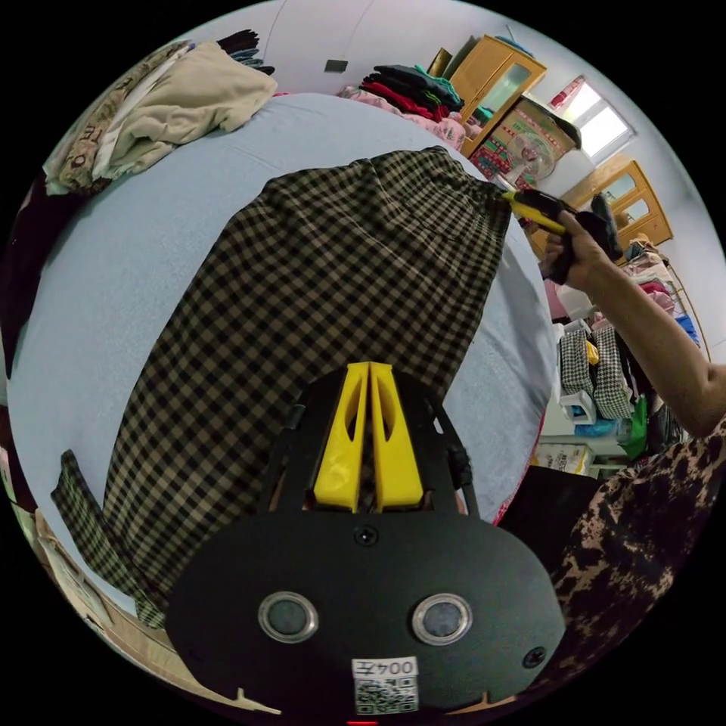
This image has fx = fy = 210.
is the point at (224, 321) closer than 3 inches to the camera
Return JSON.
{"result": false}

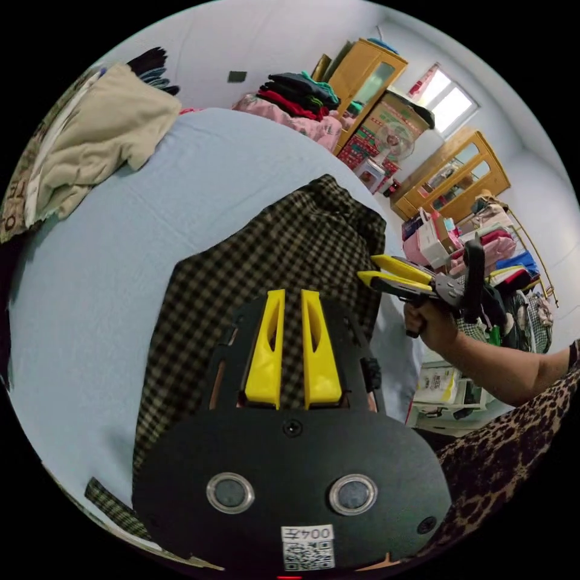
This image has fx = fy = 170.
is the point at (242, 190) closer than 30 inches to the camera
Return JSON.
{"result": true}

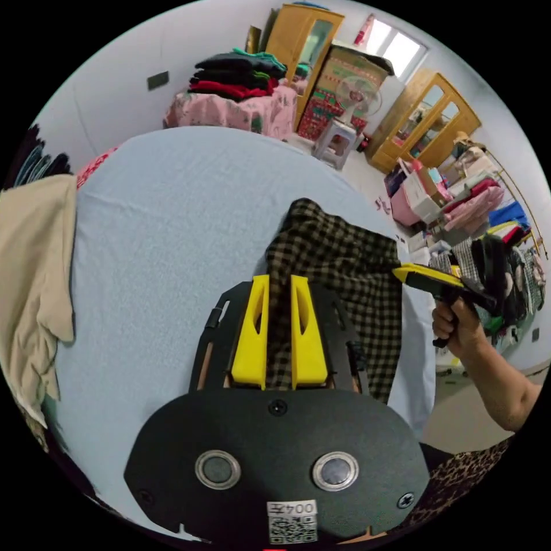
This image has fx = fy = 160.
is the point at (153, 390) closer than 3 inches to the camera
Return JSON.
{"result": false}

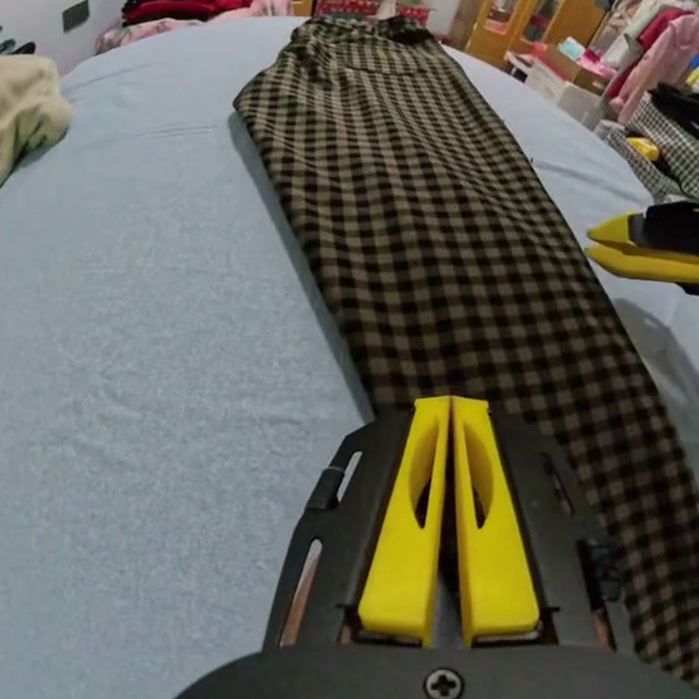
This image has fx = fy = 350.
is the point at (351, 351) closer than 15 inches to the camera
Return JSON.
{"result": true}

